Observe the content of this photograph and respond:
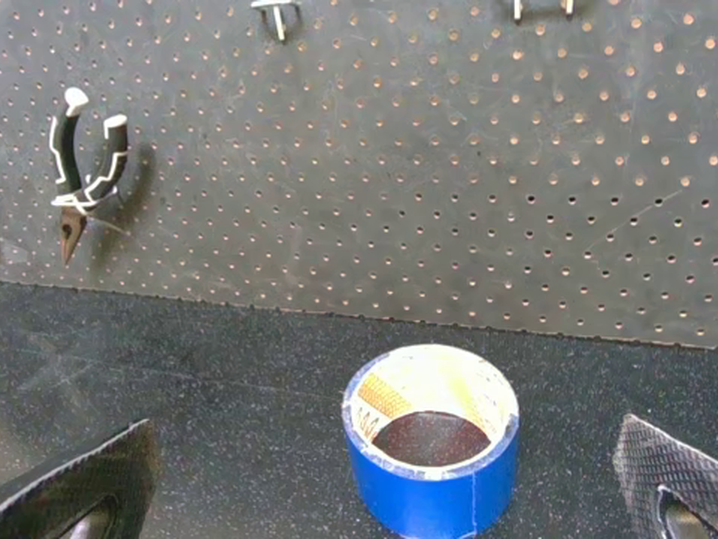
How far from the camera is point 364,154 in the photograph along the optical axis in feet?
1.167

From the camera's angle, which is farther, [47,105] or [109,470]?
[47,105]

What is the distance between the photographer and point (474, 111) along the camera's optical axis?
0.320 metres

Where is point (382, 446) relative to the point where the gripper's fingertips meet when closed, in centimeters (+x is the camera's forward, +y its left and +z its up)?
(19.0, -0.8, -7.4)

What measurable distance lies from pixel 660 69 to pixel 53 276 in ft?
1.835

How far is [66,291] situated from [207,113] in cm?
26.5

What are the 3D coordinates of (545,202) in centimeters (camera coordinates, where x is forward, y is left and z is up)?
(32.7, -12.7, 4.5)

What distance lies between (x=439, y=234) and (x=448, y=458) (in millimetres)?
159

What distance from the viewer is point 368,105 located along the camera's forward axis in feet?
1.120

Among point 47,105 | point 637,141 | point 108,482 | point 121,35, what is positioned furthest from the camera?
point 47,105

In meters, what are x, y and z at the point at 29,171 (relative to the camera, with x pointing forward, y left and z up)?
(0.467, 0.302, 0.090)

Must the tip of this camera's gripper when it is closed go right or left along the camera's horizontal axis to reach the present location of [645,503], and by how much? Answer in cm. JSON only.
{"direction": "right", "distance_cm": 4.6}

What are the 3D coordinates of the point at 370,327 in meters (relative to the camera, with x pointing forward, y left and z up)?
(0.397, -0.010, -0.047)

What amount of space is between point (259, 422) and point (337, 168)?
187 mm

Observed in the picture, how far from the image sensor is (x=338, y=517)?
0.255 meters

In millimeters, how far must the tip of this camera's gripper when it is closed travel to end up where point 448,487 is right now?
138

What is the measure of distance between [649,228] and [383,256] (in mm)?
187

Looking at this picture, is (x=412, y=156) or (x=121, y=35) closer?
(x=412, y=156)

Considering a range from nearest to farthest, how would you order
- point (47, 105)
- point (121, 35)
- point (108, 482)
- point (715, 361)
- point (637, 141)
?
point (108, 482) < point (637, 141) < point (715, 361) < point (121, 35) < point (47, 105)

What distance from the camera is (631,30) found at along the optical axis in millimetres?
274

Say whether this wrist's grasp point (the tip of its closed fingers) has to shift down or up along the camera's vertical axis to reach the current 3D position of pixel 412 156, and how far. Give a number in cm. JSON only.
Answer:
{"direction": "up", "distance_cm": 11.1}

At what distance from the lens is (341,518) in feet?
0.834

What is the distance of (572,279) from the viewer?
34.0cm

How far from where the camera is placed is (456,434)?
0.949 ft

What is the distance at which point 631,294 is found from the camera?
330 millimetres

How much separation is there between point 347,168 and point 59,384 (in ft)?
0.894
